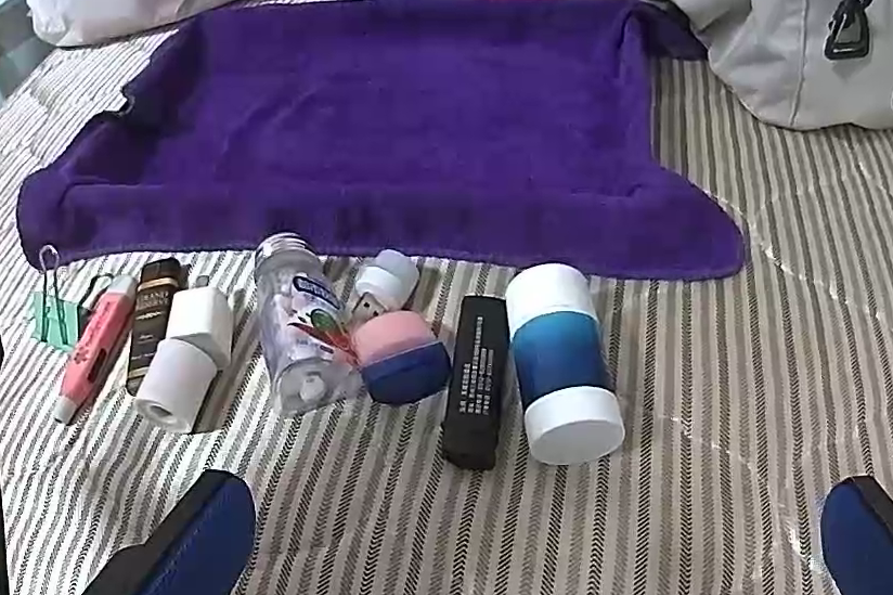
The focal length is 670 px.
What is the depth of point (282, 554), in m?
0.22
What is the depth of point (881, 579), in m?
0.09
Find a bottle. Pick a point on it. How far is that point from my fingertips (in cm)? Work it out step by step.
Where the fingertips would meet: at (545, 468), depth: about 12.9 cm
Bottle: at (565, 362), depth: about 24.2 cm
Ahead = object depth - fingertip depth = 24.2 - 12.9 = 11.3 cm
Right of the fingertips: about 0.8 cm
Down from the fingertips: about -0.8 cm
Distance = sqrt(ahead^2 + right^2 + down^2) = sqrt(11.3^2 + 0.8^2 + (-0.8)^2) = 11.4 cm
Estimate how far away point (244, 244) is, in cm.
31.8
